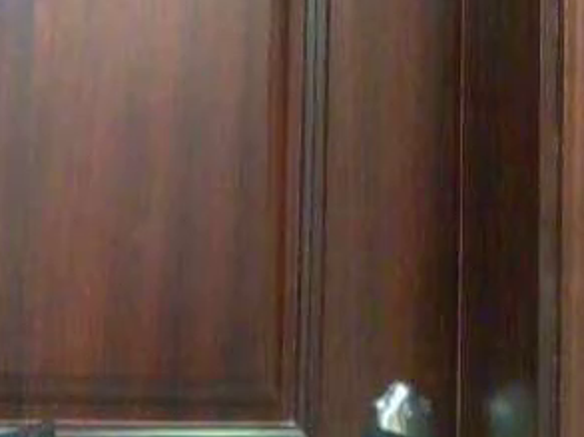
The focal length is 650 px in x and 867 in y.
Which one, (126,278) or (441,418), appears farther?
(441,418)

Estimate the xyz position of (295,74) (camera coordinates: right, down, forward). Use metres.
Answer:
(0.001, -0.081, 0.498)

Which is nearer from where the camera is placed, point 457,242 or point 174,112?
point 174,112

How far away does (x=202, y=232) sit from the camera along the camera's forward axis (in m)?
0.474

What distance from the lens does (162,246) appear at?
0.465m

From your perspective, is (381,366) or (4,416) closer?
(4,416)

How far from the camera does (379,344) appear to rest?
1.661ft

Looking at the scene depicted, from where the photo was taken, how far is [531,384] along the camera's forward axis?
443mm

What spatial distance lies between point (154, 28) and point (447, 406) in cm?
30.5

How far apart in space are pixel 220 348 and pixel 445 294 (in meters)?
0.176

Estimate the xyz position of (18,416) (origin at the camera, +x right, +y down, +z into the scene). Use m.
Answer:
(-0.193, 0.105, 0.432)

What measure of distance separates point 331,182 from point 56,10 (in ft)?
0.740

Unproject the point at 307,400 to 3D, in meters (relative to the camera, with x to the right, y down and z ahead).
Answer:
(0.010, 0.101, 0.489)

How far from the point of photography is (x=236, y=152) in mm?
483

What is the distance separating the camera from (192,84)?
476mm

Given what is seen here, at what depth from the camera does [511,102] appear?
473 mm

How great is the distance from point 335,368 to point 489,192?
14.4 cm

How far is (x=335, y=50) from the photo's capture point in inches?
19.98

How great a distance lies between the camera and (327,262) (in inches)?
19.62

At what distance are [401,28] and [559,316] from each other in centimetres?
19.6

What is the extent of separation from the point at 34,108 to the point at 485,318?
34.1 centimetres
